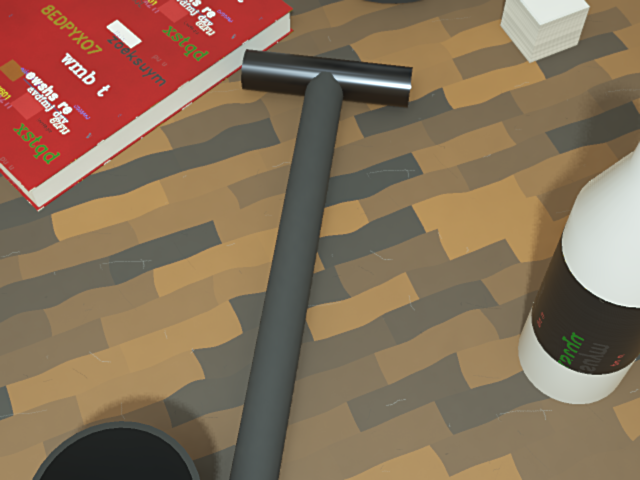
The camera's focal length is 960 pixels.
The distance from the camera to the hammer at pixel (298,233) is 553 millimeters.
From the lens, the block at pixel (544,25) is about 625 millimeters away.
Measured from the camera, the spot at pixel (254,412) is 497 millimeters away.
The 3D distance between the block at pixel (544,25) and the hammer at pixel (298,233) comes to 222 millimeters.
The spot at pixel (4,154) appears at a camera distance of 587 millimeters.
